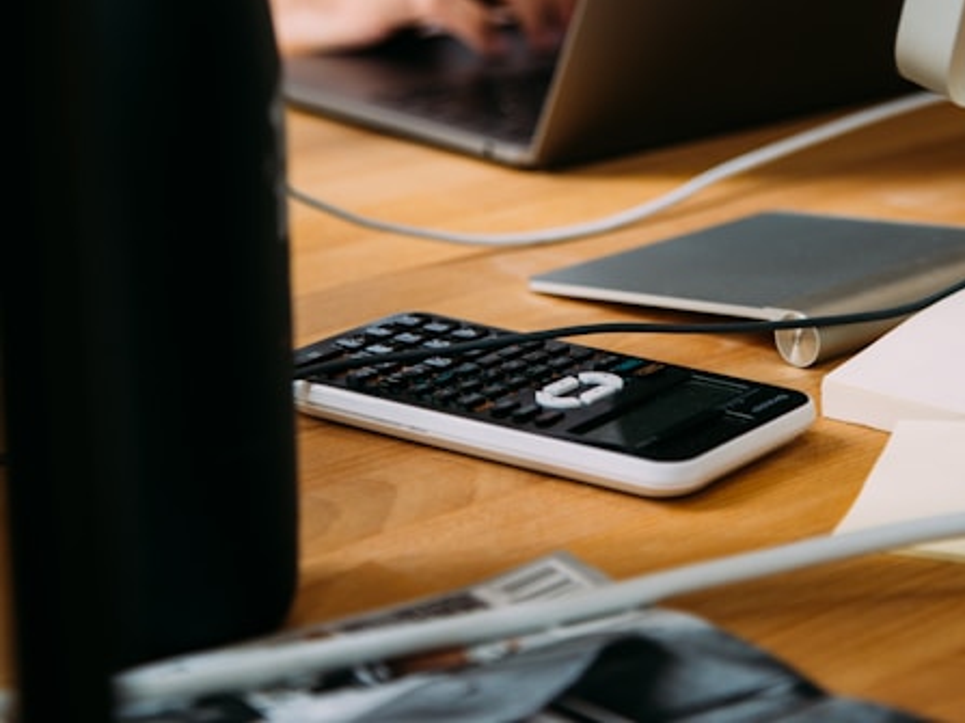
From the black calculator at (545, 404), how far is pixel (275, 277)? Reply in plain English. As the crow flies, the black calculator at (545, 404) to pixel (275, 277) is 15.2 centimetres.
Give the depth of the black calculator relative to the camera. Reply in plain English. The black calculator sits 94.6 centimetres from the camera.
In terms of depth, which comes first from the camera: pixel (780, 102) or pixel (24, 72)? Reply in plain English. In the comparison between pixel (780, 102) and pixel (24, 72), the closer to the camera is pixel (24, 72).
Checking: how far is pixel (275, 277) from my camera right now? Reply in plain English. The camera sees pixel (275, 277) at a depth of 82.3 centimetres.
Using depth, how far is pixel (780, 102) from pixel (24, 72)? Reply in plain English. Measured point to point, pixel (780, 102) and pixel (24, 72) are 71.1 centimetres apart.
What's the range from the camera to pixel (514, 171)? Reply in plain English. Pixel (514, 171) lies at roughly 128.7 centimetres from the camera.
